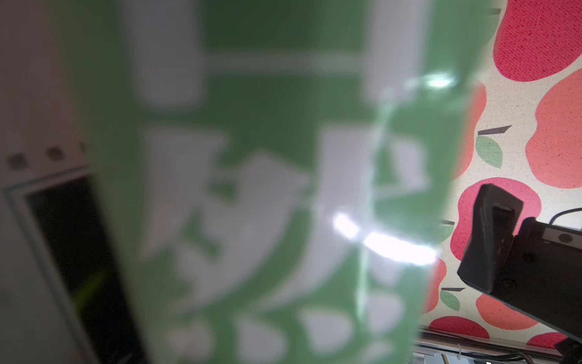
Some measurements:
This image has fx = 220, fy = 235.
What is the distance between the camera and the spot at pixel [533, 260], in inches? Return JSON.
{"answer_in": 6.0}
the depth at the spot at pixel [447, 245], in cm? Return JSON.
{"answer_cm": 47.6}
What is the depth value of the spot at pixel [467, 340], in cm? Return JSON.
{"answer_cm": 54.7}
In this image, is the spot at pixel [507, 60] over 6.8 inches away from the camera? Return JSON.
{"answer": true}
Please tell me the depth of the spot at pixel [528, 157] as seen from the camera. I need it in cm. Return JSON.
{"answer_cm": 38.3}
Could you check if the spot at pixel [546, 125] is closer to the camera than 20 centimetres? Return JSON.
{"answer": false}
